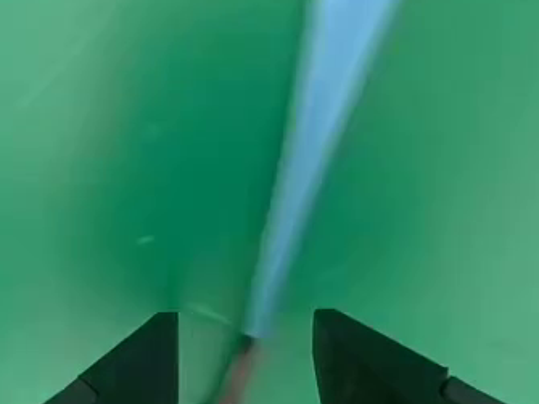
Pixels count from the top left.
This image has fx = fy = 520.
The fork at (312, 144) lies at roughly 11 cm from the camera.
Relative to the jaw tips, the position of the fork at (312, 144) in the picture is higher.
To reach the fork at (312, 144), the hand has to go right.
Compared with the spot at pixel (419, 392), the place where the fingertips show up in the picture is higher.
